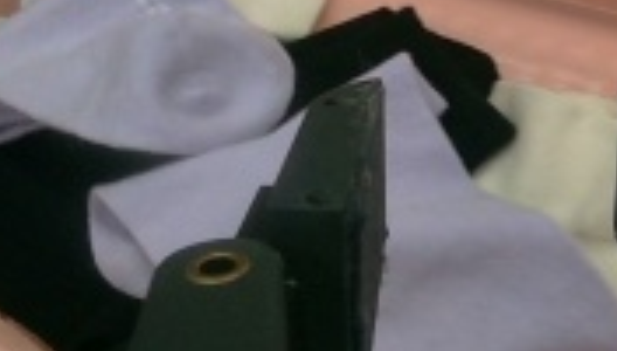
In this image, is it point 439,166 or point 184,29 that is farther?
point 184,29

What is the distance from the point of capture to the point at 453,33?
0.265m

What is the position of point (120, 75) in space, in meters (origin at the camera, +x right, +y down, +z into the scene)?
(-0.049, -0.027, 0.215)

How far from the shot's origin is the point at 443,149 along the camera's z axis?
0.656ft

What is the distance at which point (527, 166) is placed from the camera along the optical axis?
0.196 meters

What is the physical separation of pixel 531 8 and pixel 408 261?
0.421 ft

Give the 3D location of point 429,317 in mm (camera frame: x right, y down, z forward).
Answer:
(28, 32, 176)

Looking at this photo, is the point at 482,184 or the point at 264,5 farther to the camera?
the point at 264,5

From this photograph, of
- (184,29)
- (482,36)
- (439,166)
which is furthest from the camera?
(482,36)

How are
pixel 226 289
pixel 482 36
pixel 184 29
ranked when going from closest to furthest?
pixel 226 289 → pixel 184 29 → pixel 482 36

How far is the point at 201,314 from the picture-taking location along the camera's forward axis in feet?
0.217

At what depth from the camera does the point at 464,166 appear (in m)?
0.199

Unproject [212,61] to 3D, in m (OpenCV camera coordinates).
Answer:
(-0.026, -0.033, 0.222)

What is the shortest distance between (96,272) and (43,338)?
0.069 ft

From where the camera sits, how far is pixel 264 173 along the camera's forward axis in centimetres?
20.1

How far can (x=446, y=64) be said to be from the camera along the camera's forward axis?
0.228 m

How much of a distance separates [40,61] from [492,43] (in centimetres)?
14.6

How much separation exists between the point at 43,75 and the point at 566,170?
6.13 inches

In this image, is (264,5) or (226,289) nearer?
(226,289)

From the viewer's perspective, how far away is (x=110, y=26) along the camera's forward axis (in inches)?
10.06

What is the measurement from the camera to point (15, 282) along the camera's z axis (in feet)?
0.770

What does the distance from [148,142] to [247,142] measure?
25mm

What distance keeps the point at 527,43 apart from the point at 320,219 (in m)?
0.202
